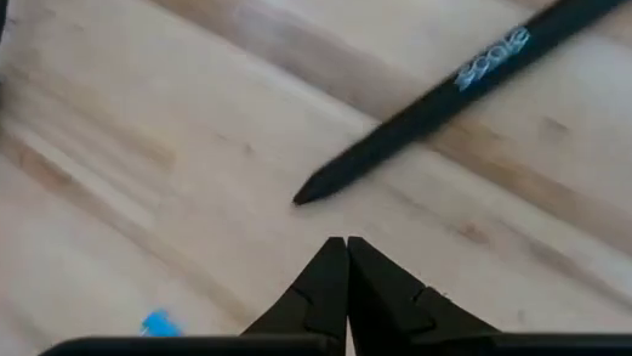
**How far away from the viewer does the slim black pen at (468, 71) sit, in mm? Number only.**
104

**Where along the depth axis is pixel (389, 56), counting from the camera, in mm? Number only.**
116

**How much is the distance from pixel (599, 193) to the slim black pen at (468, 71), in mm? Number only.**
47

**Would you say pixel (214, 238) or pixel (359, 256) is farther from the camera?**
pixel (214, 238)

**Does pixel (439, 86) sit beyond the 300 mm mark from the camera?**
No

